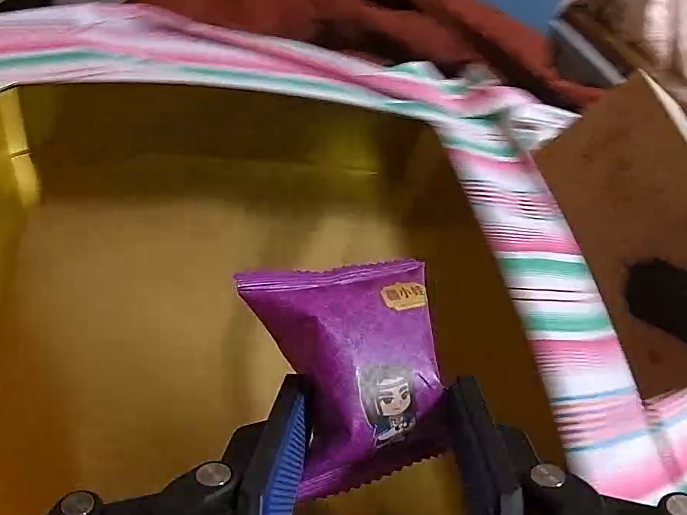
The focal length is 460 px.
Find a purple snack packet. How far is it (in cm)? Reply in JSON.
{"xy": [353, 327], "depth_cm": 11.6}
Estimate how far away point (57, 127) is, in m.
0.221
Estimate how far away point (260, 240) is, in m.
0.245
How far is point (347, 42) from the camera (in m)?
0.495
